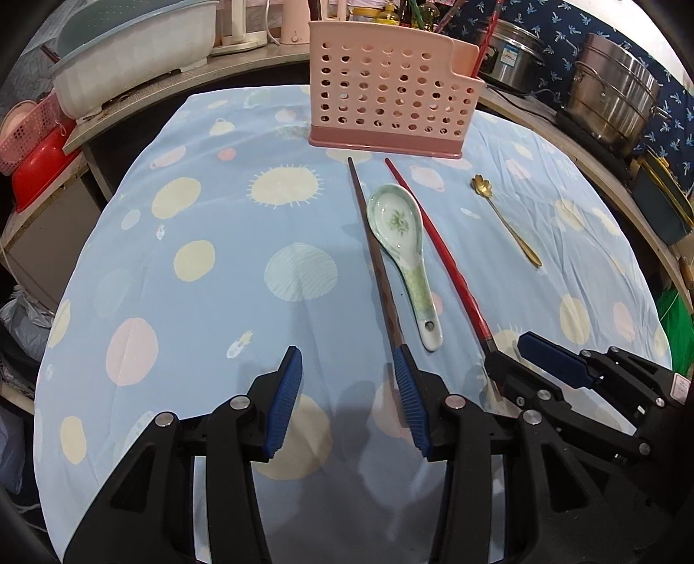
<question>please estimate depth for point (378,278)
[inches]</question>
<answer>6.9</answer>
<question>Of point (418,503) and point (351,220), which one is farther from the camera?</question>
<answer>point (351,220)</answer>
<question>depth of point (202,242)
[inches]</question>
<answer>7.2</answer>
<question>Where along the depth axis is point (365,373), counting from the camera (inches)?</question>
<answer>5.5</answer>
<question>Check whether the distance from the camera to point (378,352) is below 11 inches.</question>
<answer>Yep</answer>
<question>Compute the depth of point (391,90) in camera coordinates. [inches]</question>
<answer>8.5</answer>
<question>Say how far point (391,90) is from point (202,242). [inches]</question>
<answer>8.9</answer>
